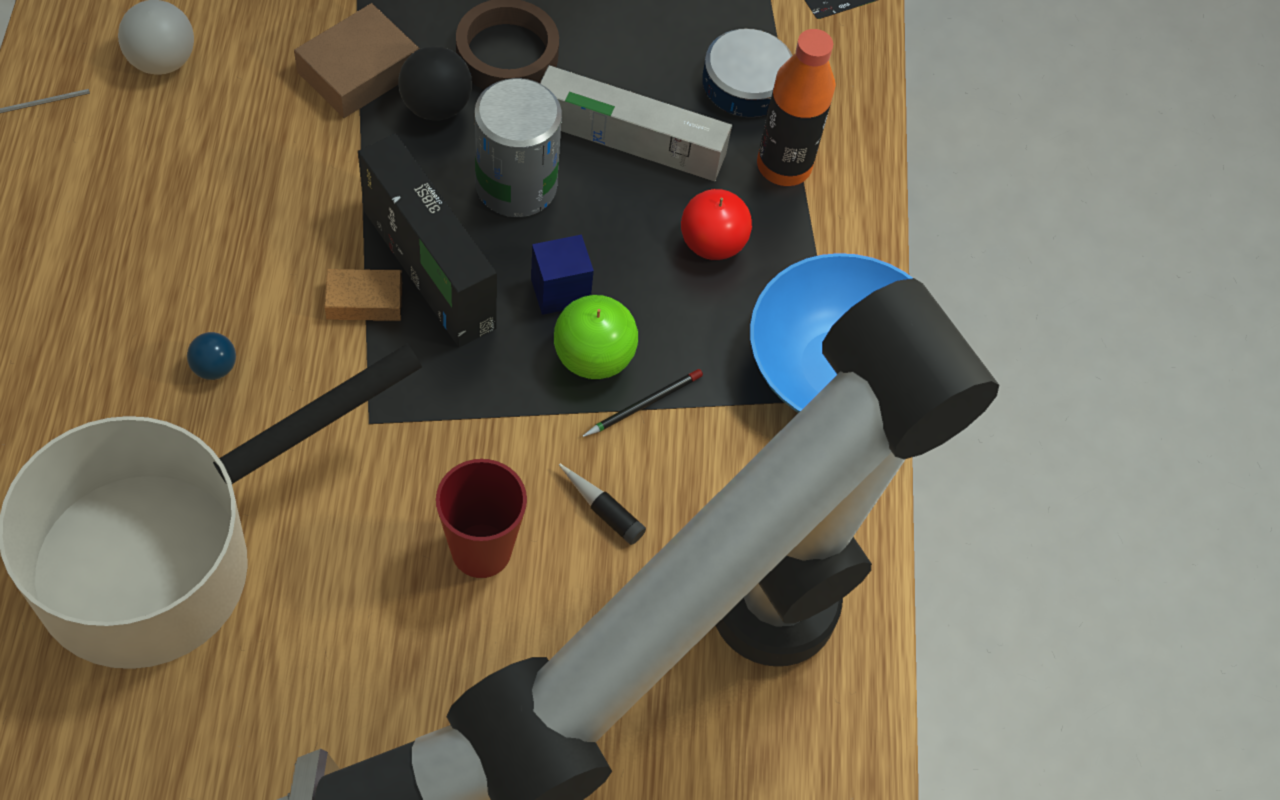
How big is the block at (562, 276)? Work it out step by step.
Actual size: about 5.6 cm
Opposite edges: (555, 240), (568, 304)
Size in the image = sqrt((568 - 555)^2 + (304 - 240)^2) = 65 px
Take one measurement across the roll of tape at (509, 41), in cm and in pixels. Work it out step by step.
Actual size: about 9.7 cm
Opposite edges: (456, 49), (558, 35)
Size in the image = sqrt((558 - 456)^2 + (49 - 35)^2) = 103 px
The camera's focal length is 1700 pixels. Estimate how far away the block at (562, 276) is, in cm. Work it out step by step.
Depth = focal length * actual size / size in the image = 1700 * 5.6 / 65 = 146.5 cm
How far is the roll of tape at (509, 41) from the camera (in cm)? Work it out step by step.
Depth = focal length * actual size / size in the image = 1700 * 9.7 / 103 = 160.1 cm
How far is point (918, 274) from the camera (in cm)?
226.0
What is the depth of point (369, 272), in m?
1.457
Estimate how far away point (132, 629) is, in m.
1.222
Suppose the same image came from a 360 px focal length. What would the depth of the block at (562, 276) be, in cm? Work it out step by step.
Depth = focal length * actual size / size in the image = 360 * 5.6 / 65 = 31.0 cm
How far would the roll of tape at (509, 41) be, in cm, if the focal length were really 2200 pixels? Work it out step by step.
Depth = focal length * actual size / size in the image = 2200 * 9.7 / 103 = 207.2 cm
